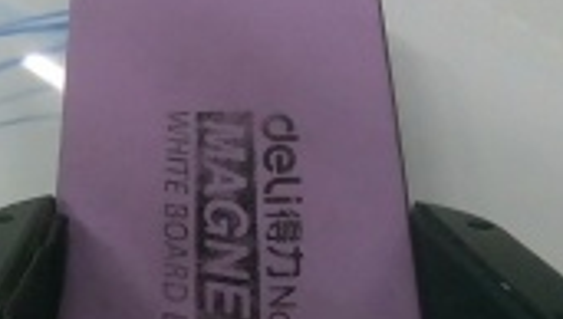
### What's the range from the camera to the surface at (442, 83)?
14.7 cm.

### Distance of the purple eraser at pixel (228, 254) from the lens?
8.7 cm.

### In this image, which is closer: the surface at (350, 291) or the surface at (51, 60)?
The surface at (350, 291).

